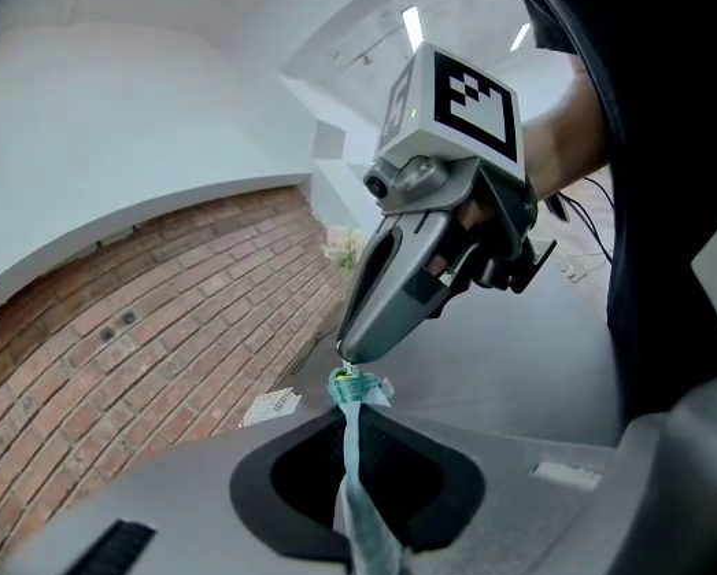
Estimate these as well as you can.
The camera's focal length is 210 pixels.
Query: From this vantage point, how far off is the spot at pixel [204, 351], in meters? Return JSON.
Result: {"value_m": 0.511}
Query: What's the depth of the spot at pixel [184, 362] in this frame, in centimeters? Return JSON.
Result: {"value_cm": 45.3}
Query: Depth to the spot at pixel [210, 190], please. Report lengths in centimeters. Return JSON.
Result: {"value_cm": 60.1}
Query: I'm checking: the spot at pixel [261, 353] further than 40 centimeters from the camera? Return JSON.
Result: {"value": true}
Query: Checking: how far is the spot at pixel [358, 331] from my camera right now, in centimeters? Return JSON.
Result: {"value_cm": 12.0}
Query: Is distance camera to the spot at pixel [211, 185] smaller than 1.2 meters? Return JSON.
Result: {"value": true}
